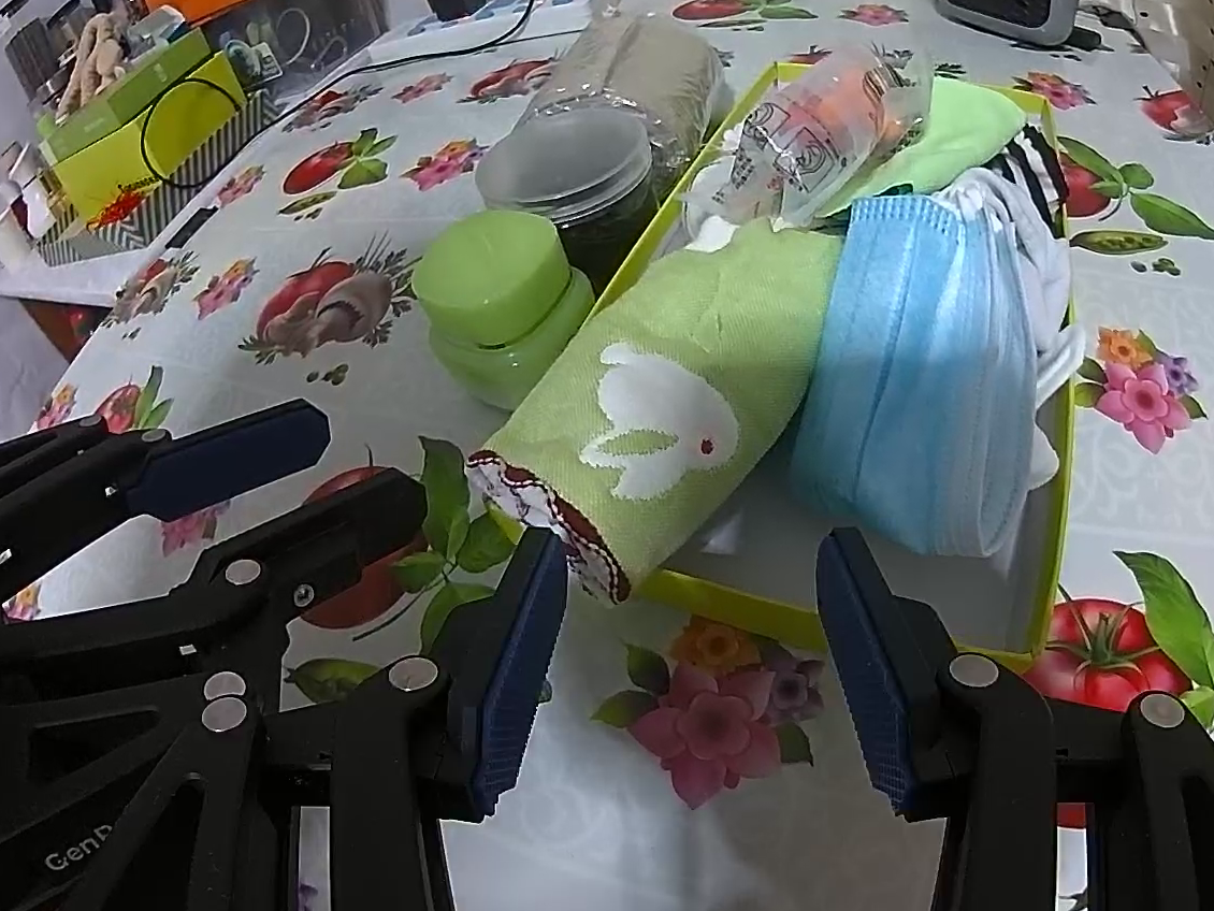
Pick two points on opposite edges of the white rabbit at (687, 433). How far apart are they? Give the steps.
Physical span ≈ 3.0 cm
Endpoints: (606, 417), (736, 443)
Apparent span = √((736 − 606)² + (443 − 417)²) = 133 px
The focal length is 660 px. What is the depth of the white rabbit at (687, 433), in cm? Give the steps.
Depth = focal length × physical span ÷ apparent span = 660 × 3.0 ÷ 133 = 14.9 cm
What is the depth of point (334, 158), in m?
0.438
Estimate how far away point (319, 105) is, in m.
0.540
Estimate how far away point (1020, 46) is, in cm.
40.2
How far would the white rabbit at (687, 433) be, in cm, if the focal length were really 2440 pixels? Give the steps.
Depth = focal length × physical span ÷ apparent span = 2440 × 3.0 ÷ 133 = 55.0 cm
